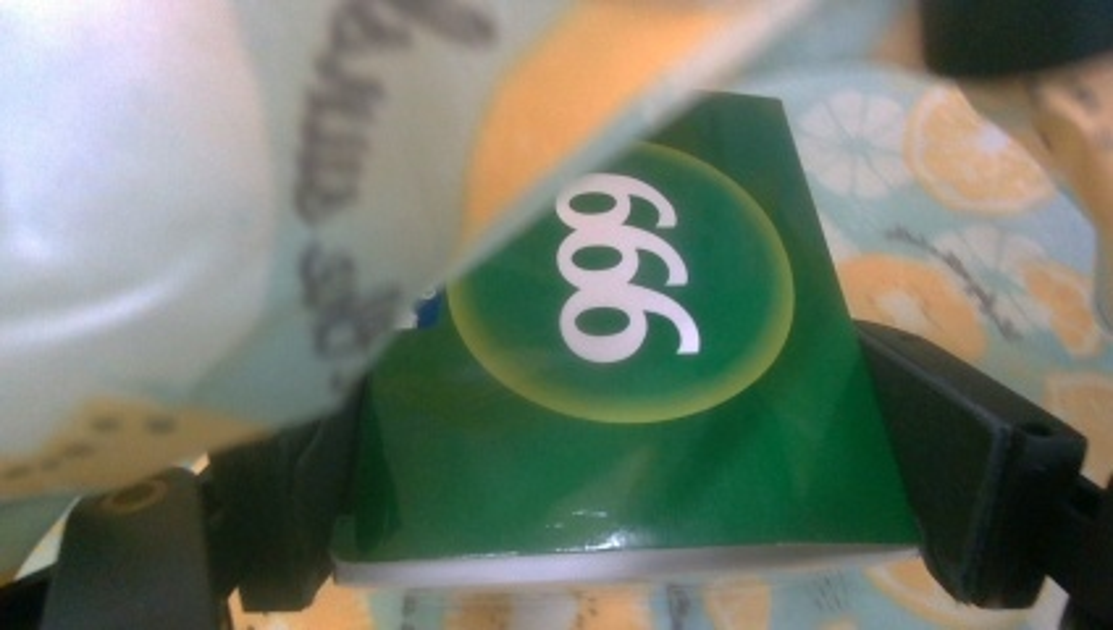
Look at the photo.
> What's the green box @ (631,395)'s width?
About 69 mm, judging by the image.
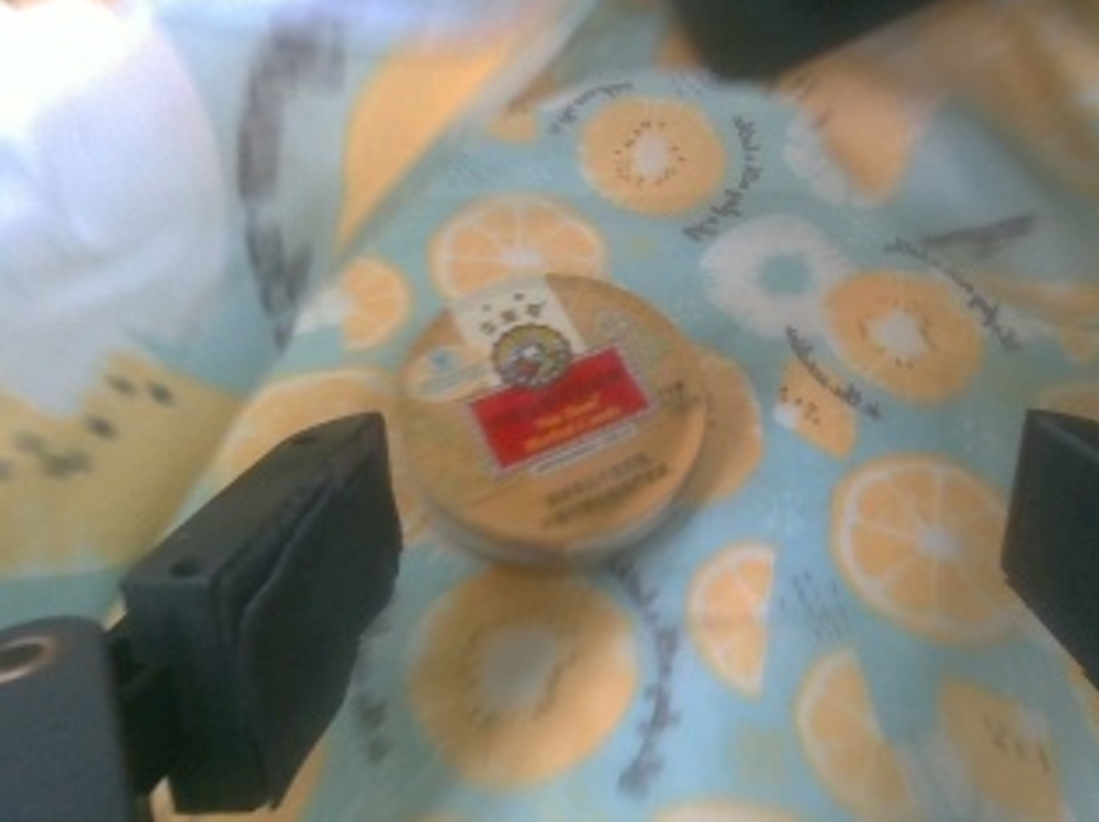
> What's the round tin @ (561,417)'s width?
About 66 mm, judging by the image.
